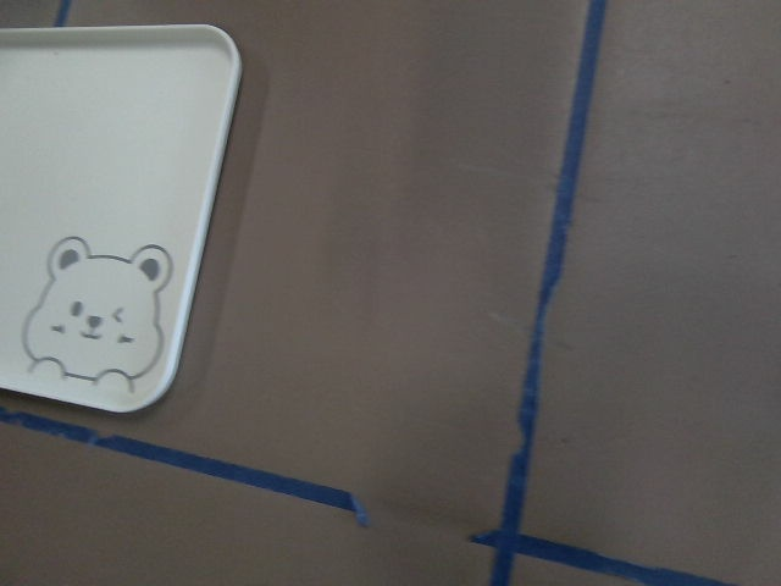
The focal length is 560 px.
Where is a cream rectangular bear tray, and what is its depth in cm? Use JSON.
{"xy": [111, 160], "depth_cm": 40.6}
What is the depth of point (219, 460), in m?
0.344
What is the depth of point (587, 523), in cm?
29.3
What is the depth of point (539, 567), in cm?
29.4
